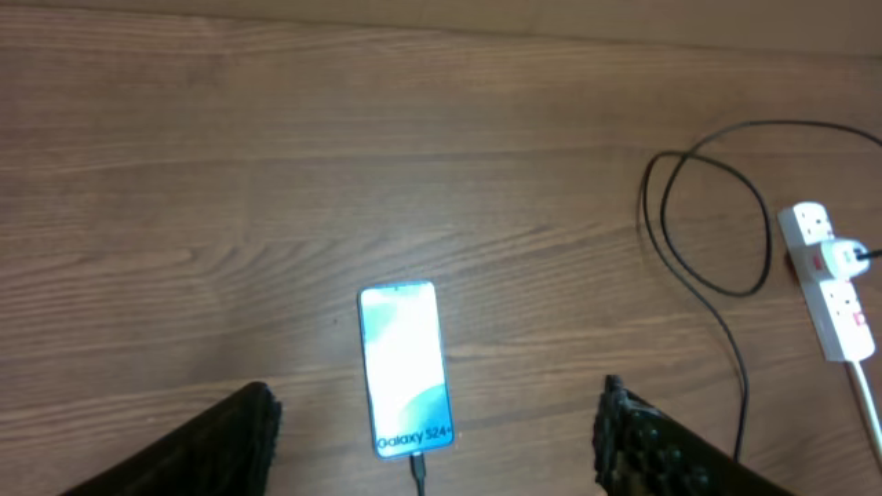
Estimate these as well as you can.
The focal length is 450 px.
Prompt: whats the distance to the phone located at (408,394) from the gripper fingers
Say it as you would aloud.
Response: Three hundred forty-six millimetres.

